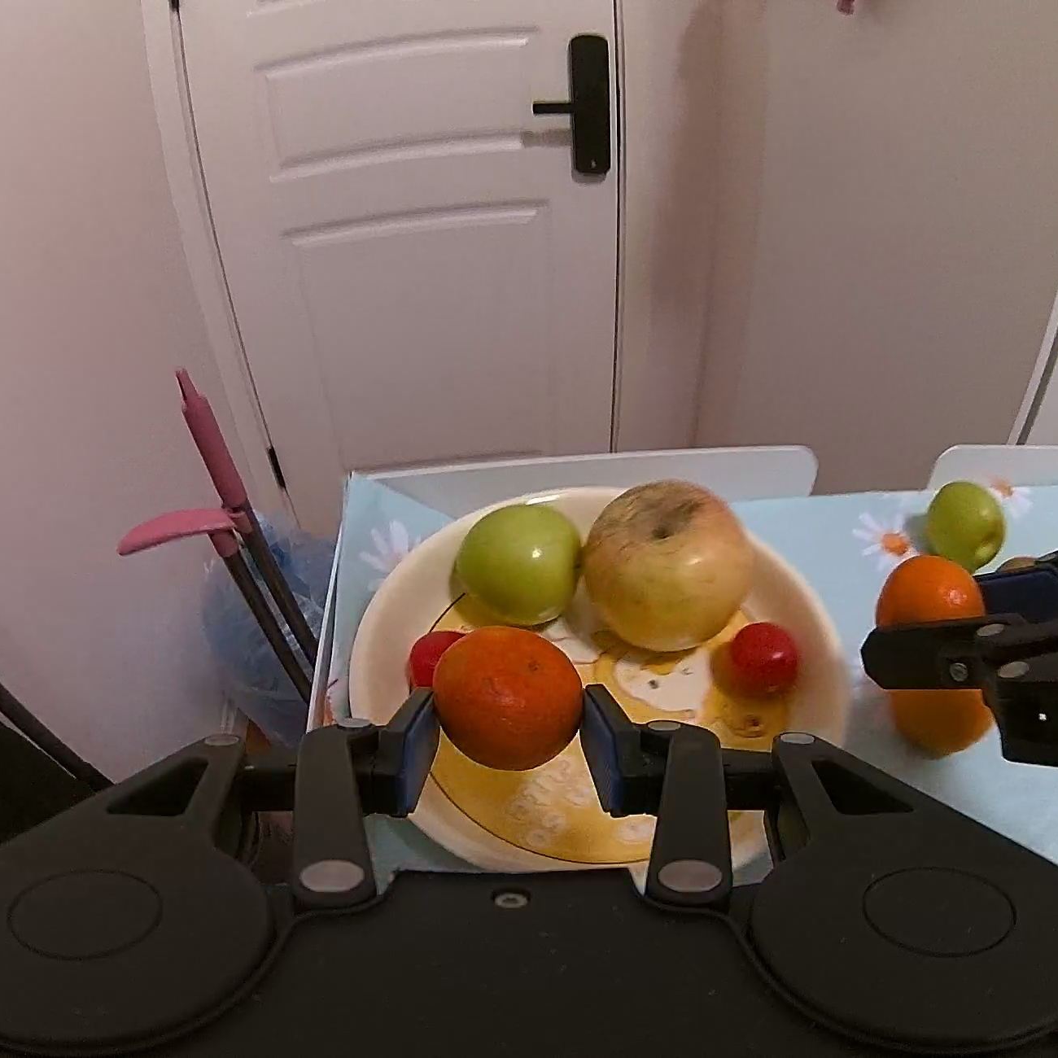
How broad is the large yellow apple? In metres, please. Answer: 0.069
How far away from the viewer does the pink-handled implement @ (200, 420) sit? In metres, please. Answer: 0.371
